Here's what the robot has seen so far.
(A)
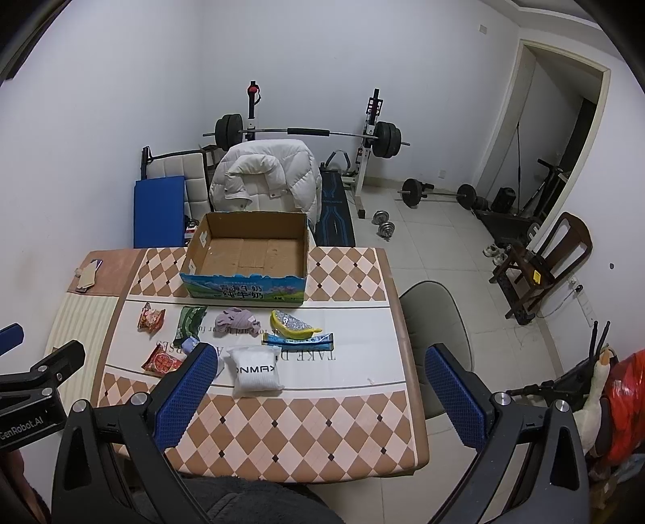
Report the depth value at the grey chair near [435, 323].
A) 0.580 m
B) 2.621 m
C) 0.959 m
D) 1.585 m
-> A
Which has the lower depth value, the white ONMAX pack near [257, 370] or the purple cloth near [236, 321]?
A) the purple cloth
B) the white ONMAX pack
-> B
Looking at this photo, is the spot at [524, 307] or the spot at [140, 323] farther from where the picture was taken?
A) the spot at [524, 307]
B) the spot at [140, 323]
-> A
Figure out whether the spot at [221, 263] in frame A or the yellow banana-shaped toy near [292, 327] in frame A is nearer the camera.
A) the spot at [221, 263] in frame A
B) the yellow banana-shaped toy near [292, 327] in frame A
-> B
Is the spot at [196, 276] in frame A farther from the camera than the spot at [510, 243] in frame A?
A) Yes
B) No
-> B
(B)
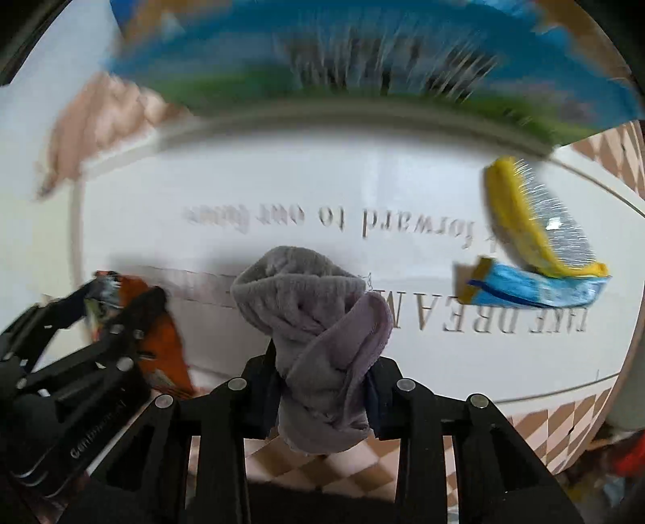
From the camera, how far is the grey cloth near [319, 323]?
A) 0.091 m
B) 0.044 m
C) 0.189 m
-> A
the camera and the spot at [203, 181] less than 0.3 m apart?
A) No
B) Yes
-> B
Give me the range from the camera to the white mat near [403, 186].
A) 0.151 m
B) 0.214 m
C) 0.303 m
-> A
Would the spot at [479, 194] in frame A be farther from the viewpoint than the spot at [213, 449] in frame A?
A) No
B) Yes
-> B
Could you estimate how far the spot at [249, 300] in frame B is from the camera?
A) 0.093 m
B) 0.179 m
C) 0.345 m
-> A
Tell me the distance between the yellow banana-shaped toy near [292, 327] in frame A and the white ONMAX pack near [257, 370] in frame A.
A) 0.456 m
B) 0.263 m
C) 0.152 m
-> C
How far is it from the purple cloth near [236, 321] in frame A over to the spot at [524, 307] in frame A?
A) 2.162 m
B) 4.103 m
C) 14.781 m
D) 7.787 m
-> A
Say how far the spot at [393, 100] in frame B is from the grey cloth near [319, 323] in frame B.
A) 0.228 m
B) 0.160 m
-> B
